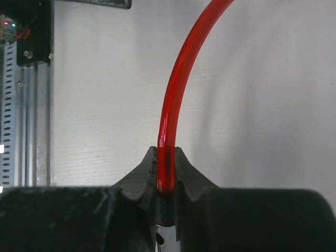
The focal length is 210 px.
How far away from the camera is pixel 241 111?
9.69 inches

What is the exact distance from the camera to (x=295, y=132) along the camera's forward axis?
0.227 meters

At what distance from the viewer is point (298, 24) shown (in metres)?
0.235

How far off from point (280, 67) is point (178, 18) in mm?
149

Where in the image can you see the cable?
[173, 100]

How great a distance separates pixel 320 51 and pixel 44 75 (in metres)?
0.406

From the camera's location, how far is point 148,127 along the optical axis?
0.924ft

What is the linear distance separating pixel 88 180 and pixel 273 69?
0.961ft

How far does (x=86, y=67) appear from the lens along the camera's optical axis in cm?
32.3

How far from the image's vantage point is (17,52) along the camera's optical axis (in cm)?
36.8

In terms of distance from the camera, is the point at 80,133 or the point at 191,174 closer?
the point at 191,174

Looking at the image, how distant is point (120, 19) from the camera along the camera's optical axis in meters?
0.311

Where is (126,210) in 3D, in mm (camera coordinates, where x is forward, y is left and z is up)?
(46, 9, -19)

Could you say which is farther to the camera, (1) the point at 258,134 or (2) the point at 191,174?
(1) the point at 258,134

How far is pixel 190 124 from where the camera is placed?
26.4 centimetres

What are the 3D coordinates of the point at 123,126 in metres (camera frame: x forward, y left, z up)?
(0.294, 0.066, 0.001)

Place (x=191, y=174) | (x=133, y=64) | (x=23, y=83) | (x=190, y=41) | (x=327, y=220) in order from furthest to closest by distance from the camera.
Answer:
1. (x=23, y=83)
2. (x=133, y=64)
3. (x=190, y=41)
4. (x=191, y=174)
5. (x=327, y=220)

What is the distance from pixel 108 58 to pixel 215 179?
0.233m
